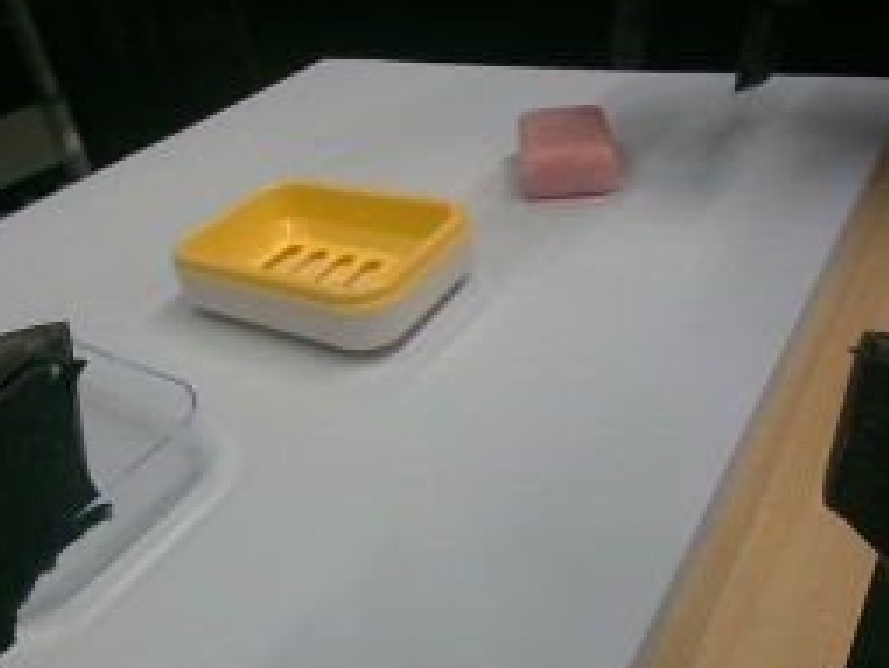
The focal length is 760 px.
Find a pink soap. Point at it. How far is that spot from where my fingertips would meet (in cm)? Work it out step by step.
Where the fingertips would meet: pixel (450, 379), depth ≈ 11.4 cm
Pink soap: pixel (568, 152), depth ≈ 41.8 cm
Forward = object depth - fingertip depth = 41.8 - 11.4 = 30.4 cm
Right of the fingertips ≈ 9.1 cm
Down from the fingertips ≈ -10.5 cm
Straight-line distance = sqrt(forward^2 + right^2 + down^2) = sqrt(30.4^2 + 9.1^2 + (-10.5)^2) = 33.4 cm
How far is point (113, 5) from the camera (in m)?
1.900
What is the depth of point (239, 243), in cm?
40.0
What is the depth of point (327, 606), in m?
0.230
